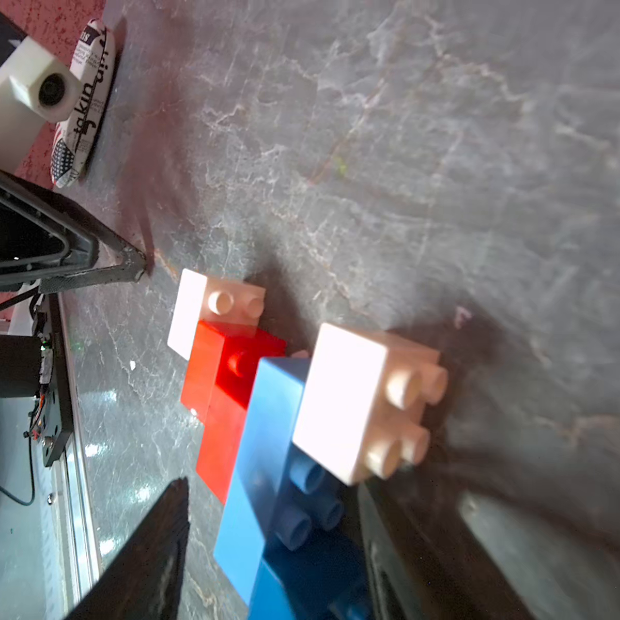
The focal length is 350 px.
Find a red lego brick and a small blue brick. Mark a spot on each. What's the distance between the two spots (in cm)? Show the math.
Red lego brick: at (227, 414), depth ≈ 11.7 cm
Small blue brick: at (281, 502), depth ≈ 9.7 cm
Gap in the image plane ≈ 2.4 cm
Depth gap = 11.7 - 9.7 = 2.0 cm
Total distance = √(gap in the image plane² + depth gap²) = √(2.4² + 2.0²) = 3.1 cm
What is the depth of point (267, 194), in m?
0.161
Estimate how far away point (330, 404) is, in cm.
8.7
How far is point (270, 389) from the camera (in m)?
0.102
